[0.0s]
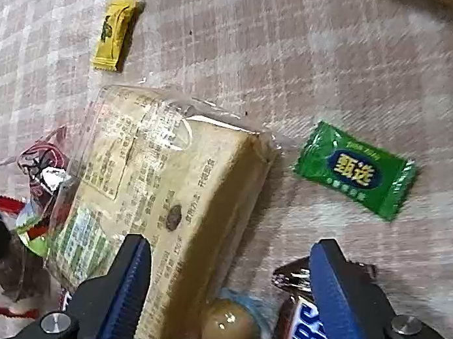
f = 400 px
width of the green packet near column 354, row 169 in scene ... 2 centimeters
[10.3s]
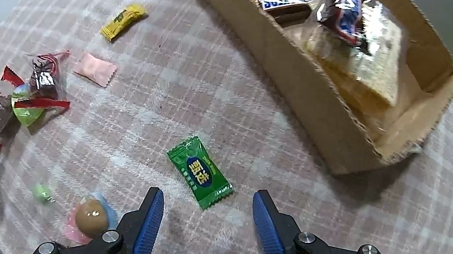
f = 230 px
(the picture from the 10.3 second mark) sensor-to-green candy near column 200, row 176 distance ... 15 centimeters
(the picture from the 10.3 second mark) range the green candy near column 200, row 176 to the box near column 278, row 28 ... 11 centimeters
